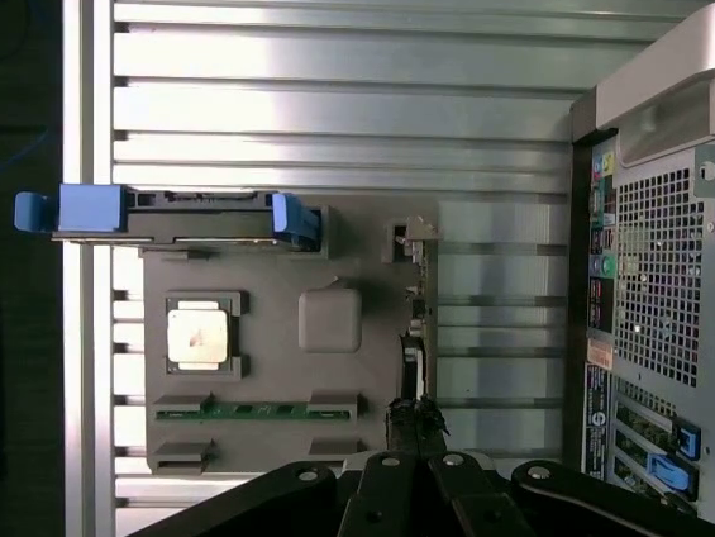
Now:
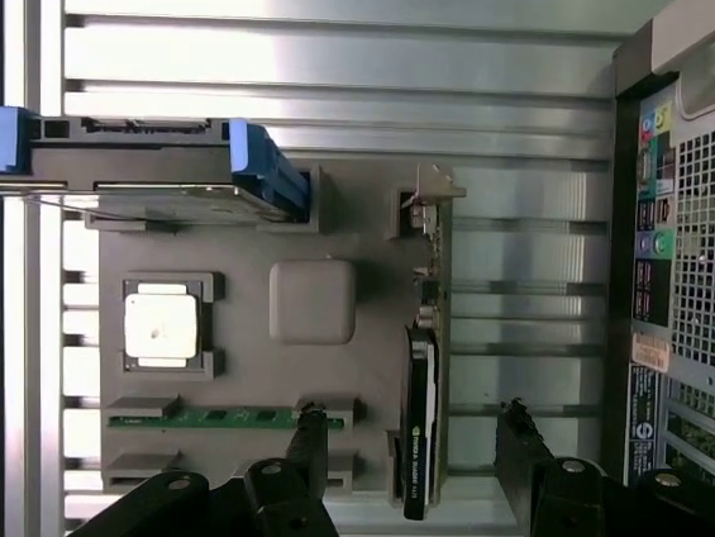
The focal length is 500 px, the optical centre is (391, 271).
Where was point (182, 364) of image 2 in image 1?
[215, 367]
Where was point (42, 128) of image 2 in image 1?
[136, 199]
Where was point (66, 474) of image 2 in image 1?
[116, 460]
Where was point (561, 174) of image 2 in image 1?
[529, 205]
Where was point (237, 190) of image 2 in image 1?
[275, 241]
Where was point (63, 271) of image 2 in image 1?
[113, 291]
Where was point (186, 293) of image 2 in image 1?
[218, 308]
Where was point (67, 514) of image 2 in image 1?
[118, 494]
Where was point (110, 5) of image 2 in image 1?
[151, 68]
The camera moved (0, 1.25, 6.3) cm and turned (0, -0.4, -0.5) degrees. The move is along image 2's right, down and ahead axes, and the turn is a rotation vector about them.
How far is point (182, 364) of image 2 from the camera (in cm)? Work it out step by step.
In image 1: (215, 367)
Lens distortion: small
Without the rotation = (215, 367) rotated by (0, 0.4, 0.5) degrees = (218, 365)
Shift in x = 218 - 182 = 36 px
Pixels from centre = 218 - 391 = -173 px
Depth = (focal length × move right - pixels from centre × move ahead) / shift = (500 × 0 - (-173) × 6.3) / 36 = (0 - (-1089.9)) / 36 = 1089.9 / 36 = 30.3 cm
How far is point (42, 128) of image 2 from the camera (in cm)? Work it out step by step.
In image 1: (136, 199)
Lens distortion: small
Without the rotation = (136, 199) rotated by (0, 0.4, 0.5) degrees = (141, 197)
Shift in x = 141 - 42 = 99 px
Pixels from centre = 141 - 391 = -250 px
Depth = (focal length × move right - pixels from centre × move ahead) / shift = (500 × 0 - (-250) × 6.3) / 99 = (0 - (-1575)) / 99 = 1575 / 99 = 15.9 cm
